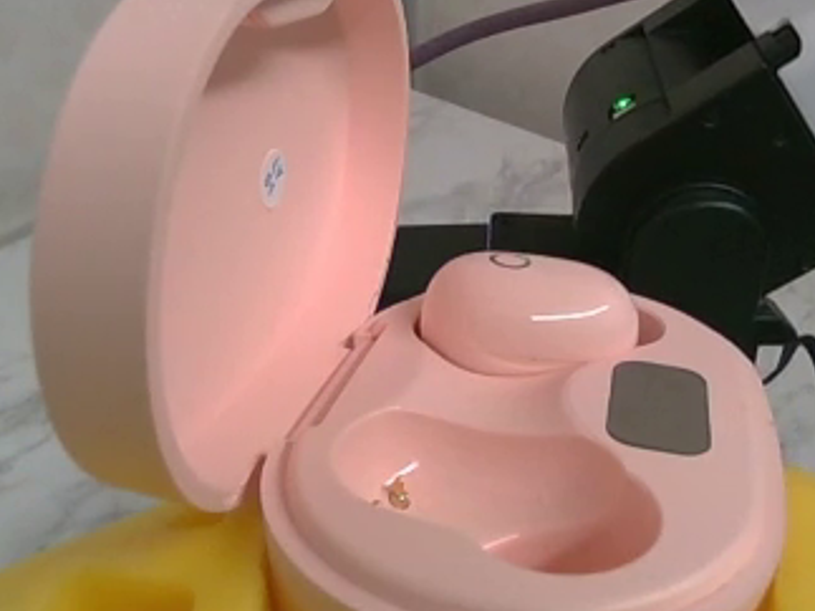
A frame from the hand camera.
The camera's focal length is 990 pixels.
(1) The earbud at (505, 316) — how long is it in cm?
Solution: 2.1 cm
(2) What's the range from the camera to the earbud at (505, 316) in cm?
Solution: 9.1 cm
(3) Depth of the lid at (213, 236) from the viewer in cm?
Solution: 7.9 cm
